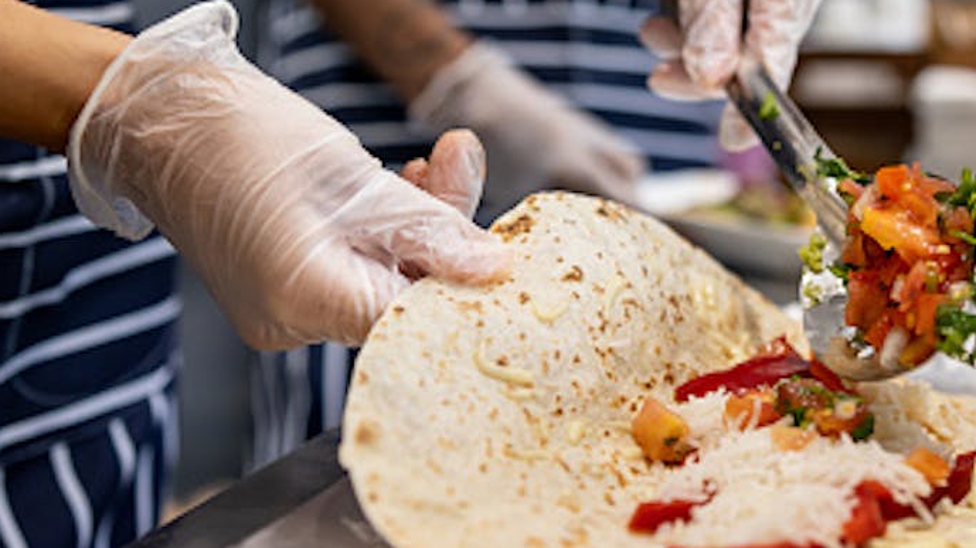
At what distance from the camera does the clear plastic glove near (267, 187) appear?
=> 59.1 cm
